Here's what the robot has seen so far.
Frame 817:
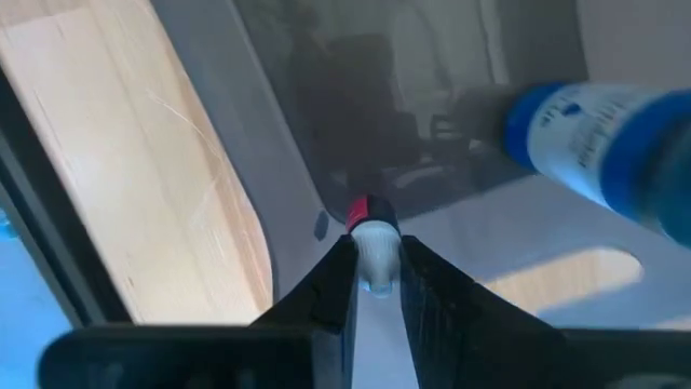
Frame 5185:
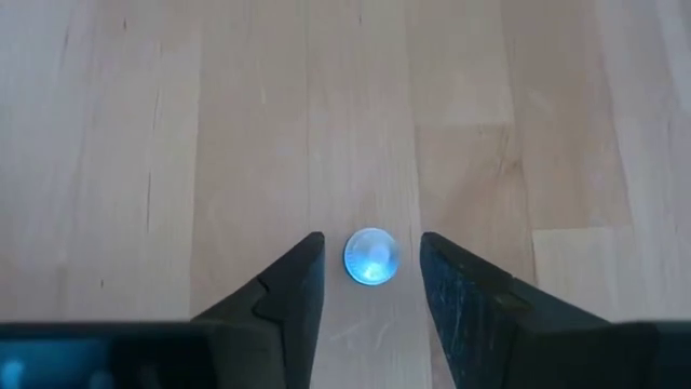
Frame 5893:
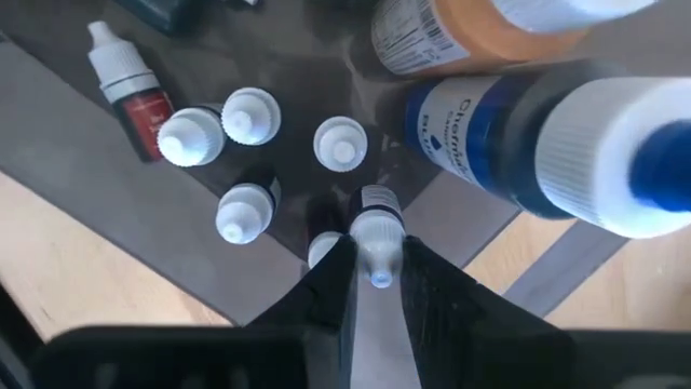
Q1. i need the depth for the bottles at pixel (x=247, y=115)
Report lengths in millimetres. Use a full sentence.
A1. Seen from the camera, the bottles at pixel (x=247, y=115) lie at a depth of 96 millimeters.

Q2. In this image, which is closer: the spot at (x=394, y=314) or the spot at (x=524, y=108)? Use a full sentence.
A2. Looking at the spot at (x=394, y=314) and the spot at (x=524, y=108), what sits nearer the lens is the spot at (x=524, y=108).

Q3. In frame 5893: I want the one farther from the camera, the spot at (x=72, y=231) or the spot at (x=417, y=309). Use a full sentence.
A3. Of the spot at (x=72, y=231) and the spot at (x=417, y=309), the camera is farther from the spot at (x=72, y=231).

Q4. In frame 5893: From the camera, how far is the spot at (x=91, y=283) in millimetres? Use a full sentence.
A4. The camera is separated from the spot at (x=91, y=283) by 154 millimeters.

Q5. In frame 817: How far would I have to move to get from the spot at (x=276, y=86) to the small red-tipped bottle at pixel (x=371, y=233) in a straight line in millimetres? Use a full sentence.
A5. The spot at (x=276, y=86) and the small red-tipped bottle at pixel (x=371, y=233) sit about 76 millimeters from each other.

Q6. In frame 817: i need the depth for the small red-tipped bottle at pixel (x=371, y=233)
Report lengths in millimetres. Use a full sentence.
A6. The small red-tipped bottle at pixel (x=371, y=233) lies at roughly 107 millimeters from the camera.

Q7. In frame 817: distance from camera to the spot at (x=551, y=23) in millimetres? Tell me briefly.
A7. The camera depth at the spot at (x=551, y=23) is 131 millimeters.

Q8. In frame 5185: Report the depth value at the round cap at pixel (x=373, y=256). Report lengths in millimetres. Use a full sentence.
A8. From where the picture was taken, the round cap at pixel (x=373, y=256) is about 135 millimeters away.

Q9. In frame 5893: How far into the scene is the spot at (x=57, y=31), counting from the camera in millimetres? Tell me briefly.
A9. The spot at (x=57, y=31) sits 126 millimeters from the camera.

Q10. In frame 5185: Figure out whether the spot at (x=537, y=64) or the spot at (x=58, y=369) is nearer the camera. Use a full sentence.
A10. Depth-wise, of the spot at (x=58, y=369) and the spot at (x=537, y=64), the nearer is the spot at (x=58, y=369).

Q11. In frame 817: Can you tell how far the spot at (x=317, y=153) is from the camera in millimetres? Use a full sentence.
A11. Relative to the camera, the spot at (x=317, y=153) sits at a depth of 151 millimeters.

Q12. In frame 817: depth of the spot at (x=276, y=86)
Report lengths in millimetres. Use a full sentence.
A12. Relative to the camera, the spot at (x=276, y=86) sits at a depth of 143 millimeters.

